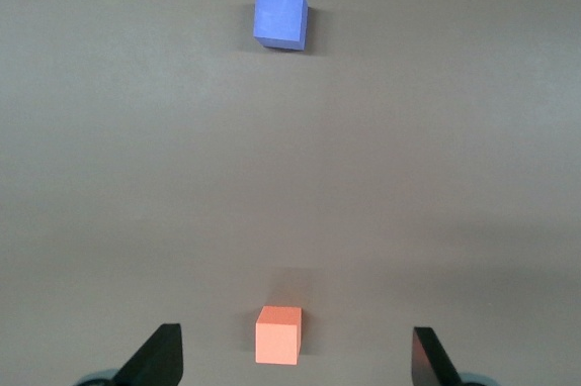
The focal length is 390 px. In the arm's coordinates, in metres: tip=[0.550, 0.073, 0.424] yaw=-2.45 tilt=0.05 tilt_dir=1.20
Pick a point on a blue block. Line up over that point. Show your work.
Blue block: at (281, 8)
Spot straight below the gripper: (329, 191)
Error right in the image ~ -0.055 m
Error up in the image ~ 0.241 m
Image right, in the arm's axes = (cos(yaw), sin(yaw)) = (cos(-2.45), sin(-2.45)) = (-0.770, -0.638)
Image up, in the arm's axes = (-sin(yaw), cos(yaw)) = (0.638, -0.770)
Move = error right * image right + error up * image up = -0.055 * (-0.770, -0.638) + 0.241 * (0.638, -0.770) = (0.196, -0.150) m
Goal = tip + move = (0.550, 0.073) + (0.196, -0.150) = (0.746, -0.077) m
Distance to move = sqrt(0.196**2 + (-0.150)**2) = 0.247 m
Lined up before the move (within 0.02 m)? 0.247 >= 0.02, so no
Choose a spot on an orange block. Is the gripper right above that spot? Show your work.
Orange block: at (279, 321)
Spot straight below the gripper: (329, 191)
Error right in the image ~ -0.074 m
Error up in the image ~ -0.187 m
Image right, in the arm's axes = (cos(yaw), sin(yaw)) = (cos(-2.45), sin(-2.45)) = (-0.770, -0.638)
Image up, in the arm's axes = (-sin(yaw), cos(yaw)) = (0.638, -0.770)
Move = error right * image right + error up * image up = -0.074 * (-0.770, -0.638) + (-0.187) * (0.638, -0.770) = (-0.062, 0.191) m
Goal = tip + move = (0.550, 0.073) + (-0.062, 0.191) = (0.488, 0.264) m
Distance to move = sqrt((-0.062)**2 + 0.191**2) = 0.201 m
Lined up (within 0.02 m)? 0.201 >= 0.02, so no
